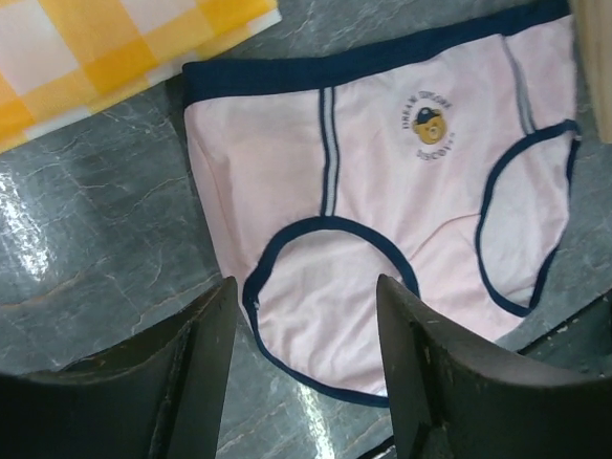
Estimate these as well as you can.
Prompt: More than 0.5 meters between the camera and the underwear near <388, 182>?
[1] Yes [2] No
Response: 2

